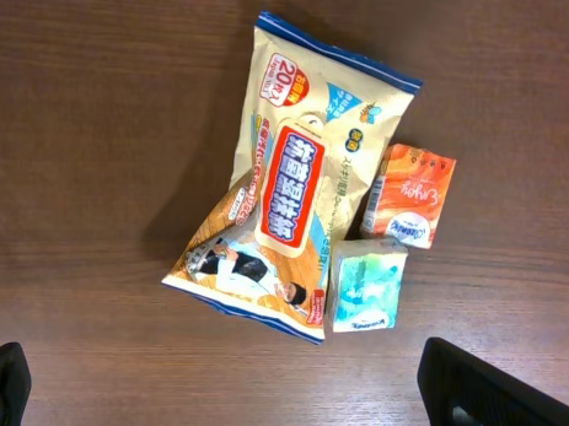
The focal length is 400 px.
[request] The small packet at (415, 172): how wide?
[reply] 2.2 inches
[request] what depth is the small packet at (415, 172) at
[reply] 12.3 inches
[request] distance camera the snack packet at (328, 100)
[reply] 11.8 inches
